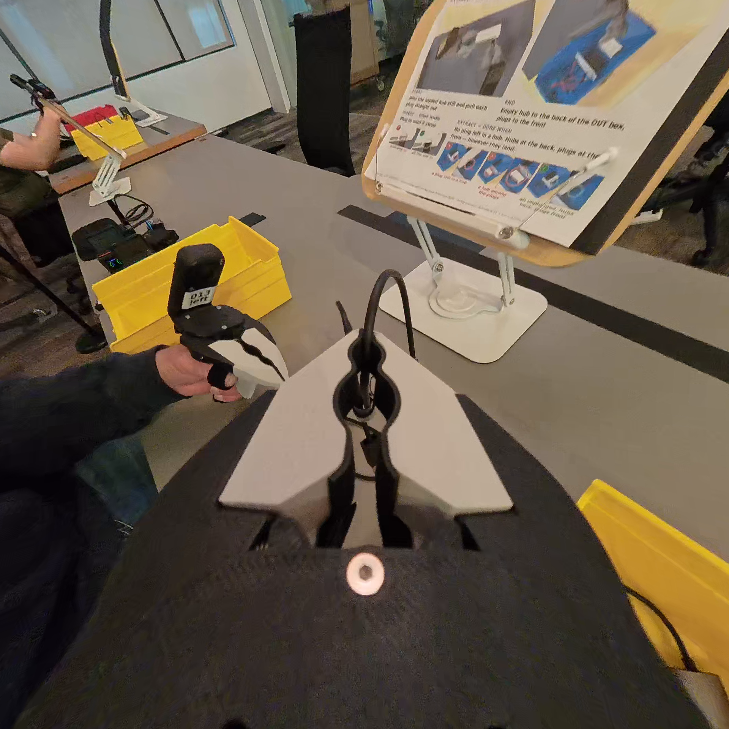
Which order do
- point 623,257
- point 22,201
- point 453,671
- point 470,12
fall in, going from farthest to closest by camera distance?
point 22,201, point 623,257, point 470,12, point 453,671

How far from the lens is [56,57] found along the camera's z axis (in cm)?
323.3

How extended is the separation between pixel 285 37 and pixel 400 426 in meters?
5.914

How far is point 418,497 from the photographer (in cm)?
6.7

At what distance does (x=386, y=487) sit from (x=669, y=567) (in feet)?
0.851

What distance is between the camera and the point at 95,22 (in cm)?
325.9

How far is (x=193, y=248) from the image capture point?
315 millimetres

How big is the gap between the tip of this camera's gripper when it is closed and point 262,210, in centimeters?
88.9

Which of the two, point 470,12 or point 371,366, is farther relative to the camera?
point 470,12

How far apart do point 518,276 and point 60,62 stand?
5.412 metres

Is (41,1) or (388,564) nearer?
(388,564)

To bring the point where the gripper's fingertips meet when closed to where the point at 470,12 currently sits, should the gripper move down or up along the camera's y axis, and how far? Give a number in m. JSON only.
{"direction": "up", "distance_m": 0.364}

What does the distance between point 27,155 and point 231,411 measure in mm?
1988

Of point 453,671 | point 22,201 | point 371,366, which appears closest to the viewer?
point 453,671

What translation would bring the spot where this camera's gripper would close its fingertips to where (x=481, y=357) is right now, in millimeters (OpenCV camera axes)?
(159, 6, 266)

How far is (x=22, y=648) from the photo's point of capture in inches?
10.24

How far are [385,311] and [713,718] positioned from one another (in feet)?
1.590

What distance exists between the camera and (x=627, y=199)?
0.244m

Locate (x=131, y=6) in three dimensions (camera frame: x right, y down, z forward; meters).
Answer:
(-2.548, -3.908, 3.340)

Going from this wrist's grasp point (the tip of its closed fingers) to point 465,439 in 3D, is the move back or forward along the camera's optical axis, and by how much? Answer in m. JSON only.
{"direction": "back", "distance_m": 0.073}

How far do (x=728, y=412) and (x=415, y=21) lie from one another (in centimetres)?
639.3

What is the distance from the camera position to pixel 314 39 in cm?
113.9

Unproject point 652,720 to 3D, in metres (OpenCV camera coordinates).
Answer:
(0.035, 0.043, 0.037)

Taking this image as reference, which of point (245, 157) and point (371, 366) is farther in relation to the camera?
point (245, 157)

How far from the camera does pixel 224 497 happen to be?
0.065 metres

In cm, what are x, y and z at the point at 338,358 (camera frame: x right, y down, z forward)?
(-1.0, -0.2, 11.1)

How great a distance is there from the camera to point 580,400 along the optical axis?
359 millimetres
